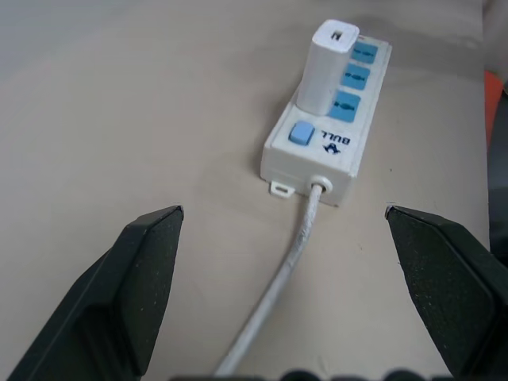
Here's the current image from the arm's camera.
Question: Ignore everything else; how wide is the small blue switch?
Answer: approx. 11mm

Question: What's the depth of the small blue switch in this frame?
Answer: approx. 180mm

